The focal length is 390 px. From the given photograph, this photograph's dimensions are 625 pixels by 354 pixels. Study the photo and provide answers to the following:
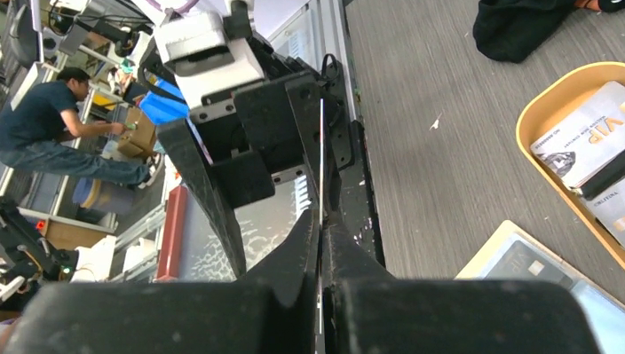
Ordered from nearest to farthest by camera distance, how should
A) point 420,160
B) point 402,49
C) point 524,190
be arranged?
point 524,190 → point 420,160 → point 402,49

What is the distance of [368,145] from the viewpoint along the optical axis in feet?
1.696

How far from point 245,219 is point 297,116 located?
1.374 ft

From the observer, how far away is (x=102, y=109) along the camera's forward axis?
3.958 metres

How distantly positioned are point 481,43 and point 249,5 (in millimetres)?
279

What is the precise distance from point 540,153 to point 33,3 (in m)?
0.767

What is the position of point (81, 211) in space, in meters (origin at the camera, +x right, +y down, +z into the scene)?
(-2.106, 0.314, 3.568)

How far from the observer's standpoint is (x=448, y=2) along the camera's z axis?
0.500 m

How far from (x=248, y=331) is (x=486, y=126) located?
419mm

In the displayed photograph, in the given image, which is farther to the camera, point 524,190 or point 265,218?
point 265,218

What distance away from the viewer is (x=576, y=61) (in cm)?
35.5

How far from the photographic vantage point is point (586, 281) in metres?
0.294

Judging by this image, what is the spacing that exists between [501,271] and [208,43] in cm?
30.5

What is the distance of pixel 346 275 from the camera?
0.268 feet

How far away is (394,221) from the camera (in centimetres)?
44.7

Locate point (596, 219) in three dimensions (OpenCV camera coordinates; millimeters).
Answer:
(227, 34, 296)

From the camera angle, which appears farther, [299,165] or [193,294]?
[299,165]

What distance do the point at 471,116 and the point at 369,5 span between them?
0.308 metres

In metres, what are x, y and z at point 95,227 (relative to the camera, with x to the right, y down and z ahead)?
(-1.955, 0.455, 3.531)

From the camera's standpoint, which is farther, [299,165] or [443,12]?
[443,12]

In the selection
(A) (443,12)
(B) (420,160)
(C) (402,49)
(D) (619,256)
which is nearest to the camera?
(D) (619,256)

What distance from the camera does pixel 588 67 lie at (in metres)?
0.306

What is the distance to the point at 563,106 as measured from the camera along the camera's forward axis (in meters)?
0.331
